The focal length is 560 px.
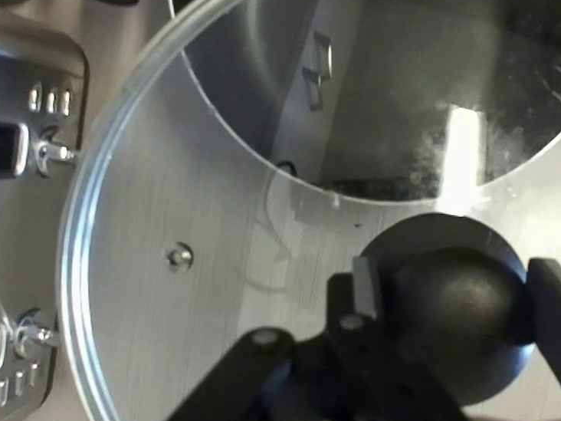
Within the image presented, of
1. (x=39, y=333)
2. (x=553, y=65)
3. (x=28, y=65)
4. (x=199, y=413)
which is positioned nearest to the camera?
(x=199, y=413)

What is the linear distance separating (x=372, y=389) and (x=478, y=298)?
6.7cm

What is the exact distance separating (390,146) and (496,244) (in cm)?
5.7

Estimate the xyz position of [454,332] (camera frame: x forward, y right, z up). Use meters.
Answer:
(0.149, 0.047, -0.033)

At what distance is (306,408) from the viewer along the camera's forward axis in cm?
11.6

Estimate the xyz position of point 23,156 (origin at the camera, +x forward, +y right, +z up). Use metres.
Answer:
(0.348, -0.147, 0.031)

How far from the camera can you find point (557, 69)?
193 mm

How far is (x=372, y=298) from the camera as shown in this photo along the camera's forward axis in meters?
0.135

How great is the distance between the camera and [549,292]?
14.2 cm

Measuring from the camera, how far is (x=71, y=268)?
8.31 inches

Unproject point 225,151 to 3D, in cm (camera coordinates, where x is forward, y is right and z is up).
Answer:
(21.2, -2.0, 2.2)

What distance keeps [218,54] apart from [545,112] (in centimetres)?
11.9

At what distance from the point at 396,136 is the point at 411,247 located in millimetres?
52

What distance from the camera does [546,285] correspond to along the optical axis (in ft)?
0.477

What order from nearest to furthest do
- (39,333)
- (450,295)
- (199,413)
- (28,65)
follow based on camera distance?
(199,413)
(450,295)
(28,65)
(39,333)

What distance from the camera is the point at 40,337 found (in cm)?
39.9

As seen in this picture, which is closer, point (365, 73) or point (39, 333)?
point (365, 73)

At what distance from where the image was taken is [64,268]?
0.691 ft

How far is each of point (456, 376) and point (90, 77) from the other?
1.195 feet

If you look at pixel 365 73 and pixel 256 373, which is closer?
pixel 256 373

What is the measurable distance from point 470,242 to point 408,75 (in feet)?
0.228

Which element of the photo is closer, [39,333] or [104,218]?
[104,218]

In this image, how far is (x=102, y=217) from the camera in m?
0.212
